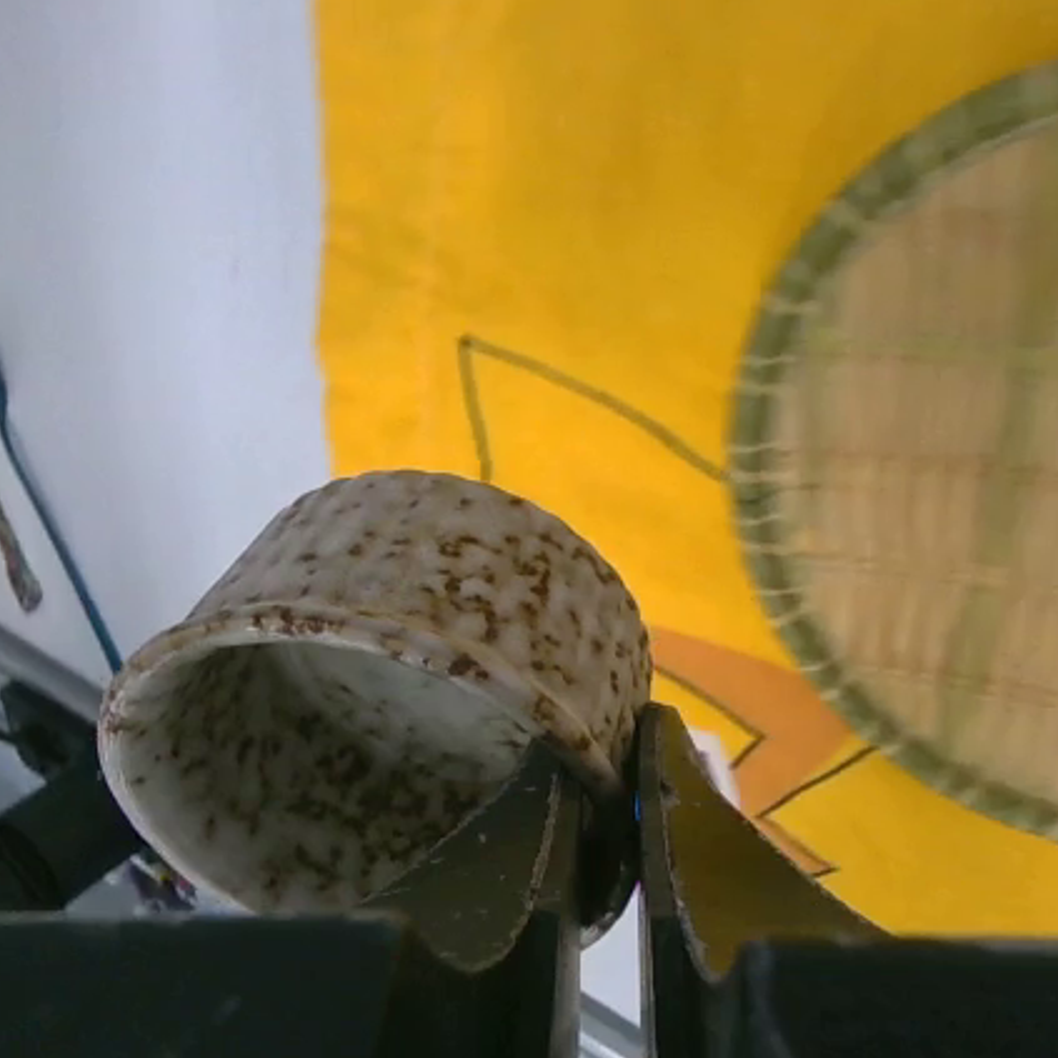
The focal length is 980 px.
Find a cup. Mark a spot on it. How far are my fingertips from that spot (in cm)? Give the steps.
Where the fingertips would meet: at (615, 722), depth ~ 14.9 cm
Cup: at (416, 624), depth ~ 11.2 cm
Ahead = object depth - fingertip depth = 11.2 - 14.9 = -3.7 cm
Right of the fingertips ~ -2.2 cm
Down from the fingertips ~ -1.6 cm
Distance = sqrt(ahead**2 + right**2 + down**2) = sqrt((-3.7)**2 + (-2.2)**2 + (-1.6)**2) = 4.6 cm
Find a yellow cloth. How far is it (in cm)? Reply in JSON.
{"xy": [576, 168], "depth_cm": 24.6}
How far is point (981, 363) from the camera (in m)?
0.213
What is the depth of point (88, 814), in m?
0.526
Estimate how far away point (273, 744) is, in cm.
15.8
